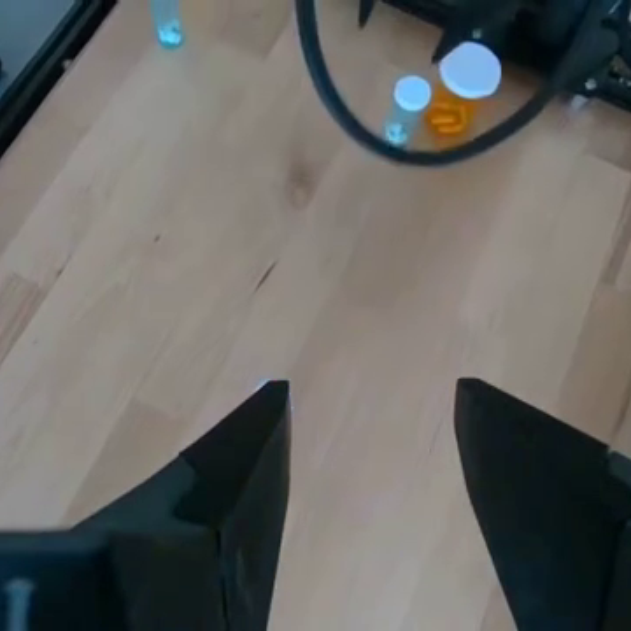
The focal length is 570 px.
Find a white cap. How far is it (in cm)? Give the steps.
Pixel: (468, 63)
Edges: (440, 70), (500, 70)
Span in pixels = 500 - 440 = 60 px
Actual span ≈ 4.5 cm
Distance = focal length · actual span / span in pixels = 570 · 4.5 / 60 = 42.8 cm
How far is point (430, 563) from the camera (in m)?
0.386
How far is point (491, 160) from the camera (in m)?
0.480
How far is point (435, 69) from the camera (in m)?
0.502
